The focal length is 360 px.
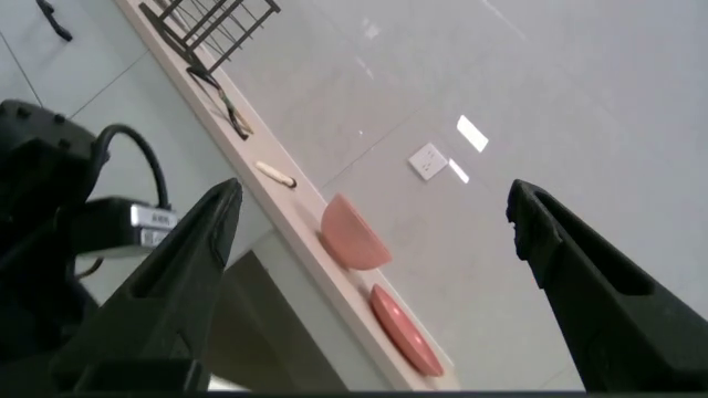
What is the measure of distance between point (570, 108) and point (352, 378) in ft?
3.16

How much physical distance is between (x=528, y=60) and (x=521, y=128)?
0.22 metres

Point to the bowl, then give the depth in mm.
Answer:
(354,236), 545 mm

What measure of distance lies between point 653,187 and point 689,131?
17.8 centimetres

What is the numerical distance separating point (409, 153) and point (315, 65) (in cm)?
45.7

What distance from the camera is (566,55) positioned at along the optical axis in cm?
102.7

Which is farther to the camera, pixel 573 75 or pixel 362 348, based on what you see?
pixel 573 75

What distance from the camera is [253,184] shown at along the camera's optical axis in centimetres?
50.1

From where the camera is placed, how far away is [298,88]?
1225mm

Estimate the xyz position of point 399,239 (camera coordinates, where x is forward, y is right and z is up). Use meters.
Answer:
(1.044, 0.149, -0.114)

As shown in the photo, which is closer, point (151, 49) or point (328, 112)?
point (151, 49)

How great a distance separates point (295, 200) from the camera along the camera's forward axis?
639 millimetres

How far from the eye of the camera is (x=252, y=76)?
1282 millimetres

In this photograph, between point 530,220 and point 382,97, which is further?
point 382,97

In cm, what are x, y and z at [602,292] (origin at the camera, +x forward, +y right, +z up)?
(7.7, 5.5, -2.0)

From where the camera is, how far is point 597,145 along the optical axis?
96.6 cm

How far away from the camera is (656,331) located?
6.6 centimetres

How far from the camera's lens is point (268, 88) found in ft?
4.12
